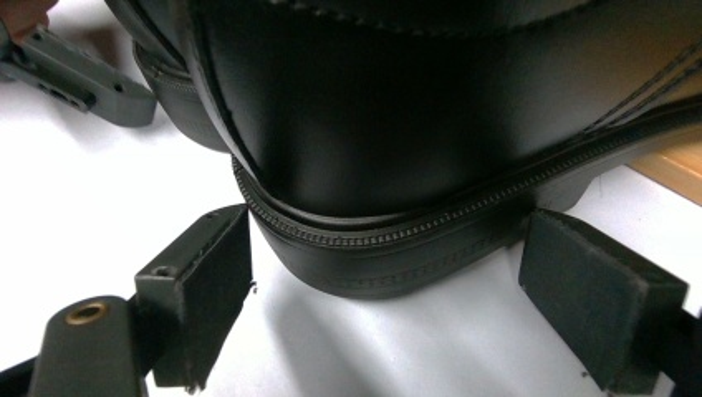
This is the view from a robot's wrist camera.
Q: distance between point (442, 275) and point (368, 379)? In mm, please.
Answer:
37 mm
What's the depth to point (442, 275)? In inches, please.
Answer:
3.5 in
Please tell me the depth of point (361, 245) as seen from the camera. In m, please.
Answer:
0.073 m
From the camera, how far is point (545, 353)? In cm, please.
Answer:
9.7 cm
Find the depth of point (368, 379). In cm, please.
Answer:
9.9 cm
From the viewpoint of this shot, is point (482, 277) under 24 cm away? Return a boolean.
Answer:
true
